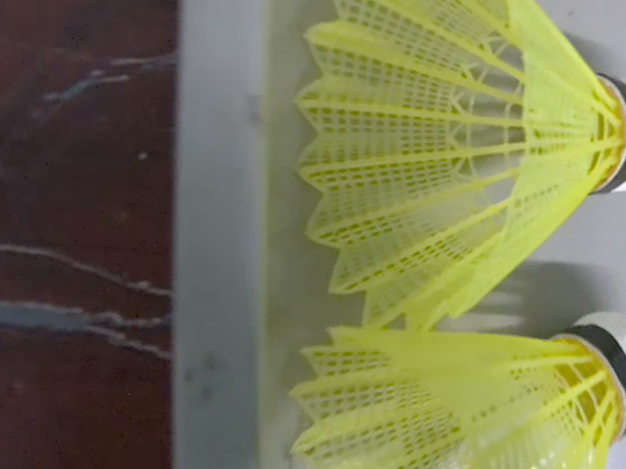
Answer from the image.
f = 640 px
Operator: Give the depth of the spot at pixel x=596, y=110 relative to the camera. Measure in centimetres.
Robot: About 10.7 centimetres from the camera.
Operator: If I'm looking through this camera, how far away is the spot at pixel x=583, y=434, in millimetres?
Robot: It's about 113 millimetres away.
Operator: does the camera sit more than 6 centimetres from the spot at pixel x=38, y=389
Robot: Yes
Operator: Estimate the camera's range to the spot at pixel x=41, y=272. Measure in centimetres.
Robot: 13.2 centimetres from the camera.
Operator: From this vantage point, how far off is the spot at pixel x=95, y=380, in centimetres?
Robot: Looks like 13.6 centimetres.
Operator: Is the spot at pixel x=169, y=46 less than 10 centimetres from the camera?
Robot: No
